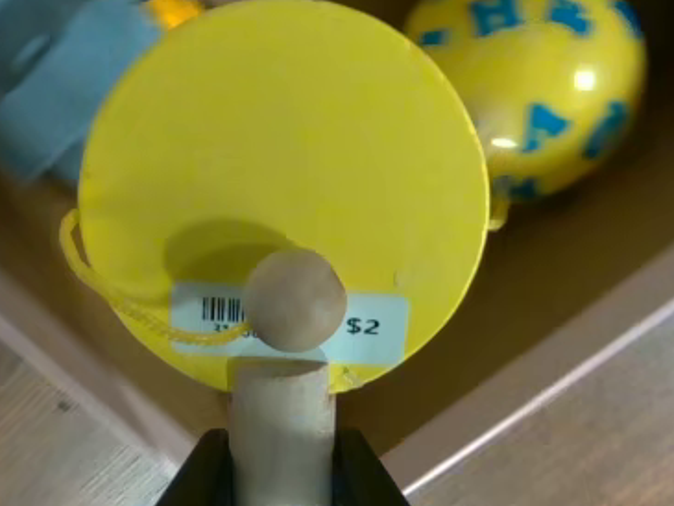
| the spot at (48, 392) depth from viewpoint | 22.8 centimeters. |
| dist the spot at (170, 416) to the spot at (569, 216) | 11.6 centimeters. |
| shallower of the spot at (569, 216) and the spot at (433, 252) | The spot at (433, 252). |
